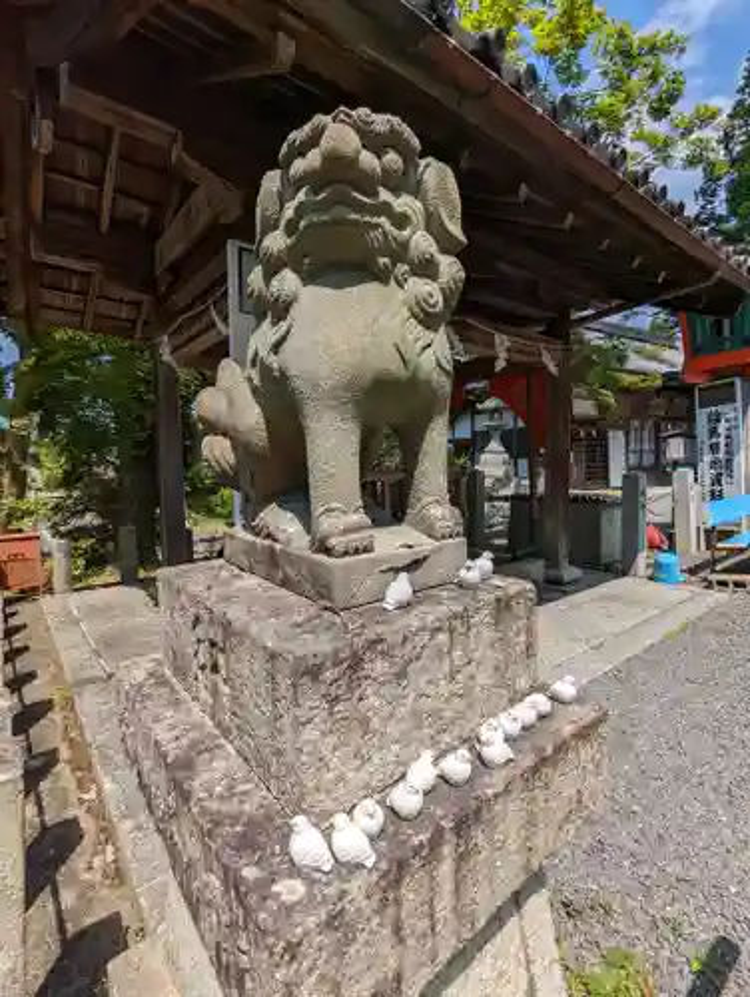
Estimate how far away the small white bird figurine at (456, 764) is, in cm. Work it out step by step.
Edge pixels: (458, 748), (458, 785)
Physical size ≈ 8.4 cm
Size in the image = 785 - 748 = 37 px
Focal length ≈ 530 px
Distance = focal length * physical size / size in the image = 530 * 8.4 / 37 = 120.3 cm
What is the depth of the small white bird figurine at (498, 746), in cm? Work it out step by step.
Edge pixels: (495, 731), (495, 767)
Physical size ≈ 8.6 cm
Size in the image = 767 - 731 = 36 px
Distance = focal length * physical size / size in the image = 530 * 8.6 / 36 = 126.6 cm
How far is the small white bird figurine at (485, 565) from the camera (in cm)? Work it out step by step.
Edge pixels: (484, 551), (484, 580)
Physical size ≈ 8.3 cm
Size in the image = 580 - 551 = 29 px
Distance = focal length * physical size / size in the image = 530 * 8.3 / 29 = 151.7 cm
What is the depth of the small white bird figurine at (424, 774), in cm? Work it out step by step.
Edge pixels: (426, 750), (426, 793)
Physical size ≈ 9.3 cm
Size in the image = 793 - 750 = 43 px
Distance = focal length * physical size / size in the image = 530 * 9.3 / 43 = 114.6 cm
